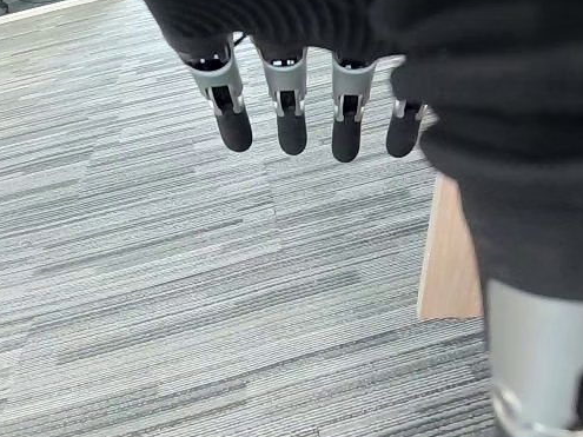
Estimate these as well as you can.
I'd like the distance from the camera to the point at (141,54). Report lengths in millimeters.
1119

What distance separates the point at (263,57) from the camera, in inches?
5.7

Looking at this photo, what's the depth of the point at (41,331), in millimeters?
510

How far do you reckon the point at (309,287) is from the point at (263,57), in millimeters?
381

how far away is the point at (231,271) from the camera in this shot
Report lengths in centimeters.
53.1

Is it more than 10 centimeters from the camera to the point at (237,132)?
Yes.

